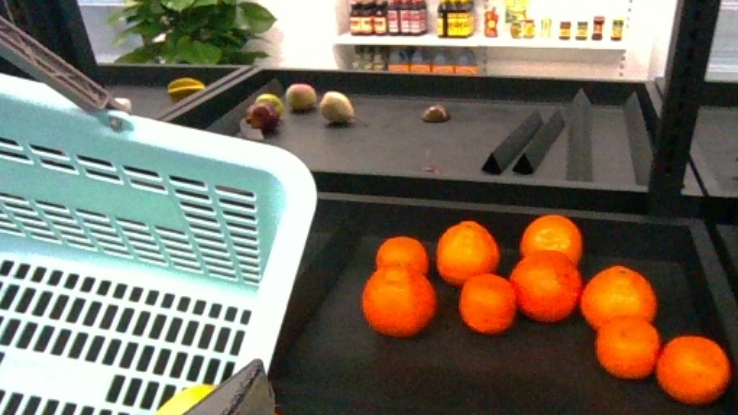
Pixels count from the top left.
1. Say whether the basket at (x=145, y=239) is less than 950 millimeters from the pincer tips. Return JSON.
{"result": true}
